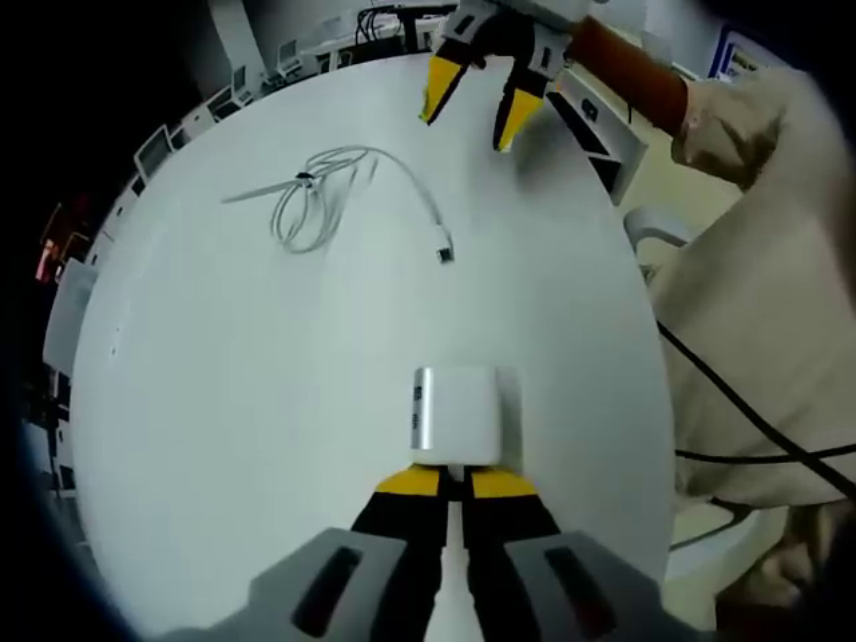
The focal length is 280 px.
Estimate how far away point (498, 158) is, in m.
0.208
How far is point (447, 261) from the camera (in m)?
0.170
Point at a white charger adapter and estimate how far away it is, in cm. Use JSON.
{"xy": [456, 431], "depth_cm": 10.5}
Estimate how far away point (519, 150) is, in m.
0.212
